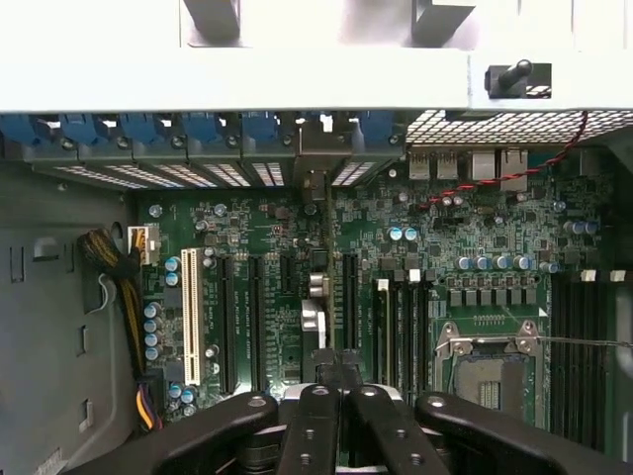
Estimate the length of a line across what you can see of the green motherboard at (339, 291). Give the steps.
Real span ≈ 27.5 cm
Edges: (143, 288), (551, 296)
Apparent span = √((551 − 143)² + (296 − 288)²) = 408 px
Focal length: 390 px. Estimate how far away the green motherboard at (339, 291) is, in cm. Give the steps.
Distance = focal length × real span ÷ apparent span = 390 × 27.5 ÷ 408 = 26.3 cm
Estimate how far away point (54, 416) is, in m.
0.172
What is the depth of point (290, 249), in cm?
25.6
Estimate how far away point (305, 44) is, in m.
0.269
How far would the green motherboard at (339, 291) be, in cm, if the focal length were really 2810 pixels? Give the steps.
Distance = focal length × real span ÷ apparent span = 2810 × 27.5 ÷ 408 = 189.4 cm
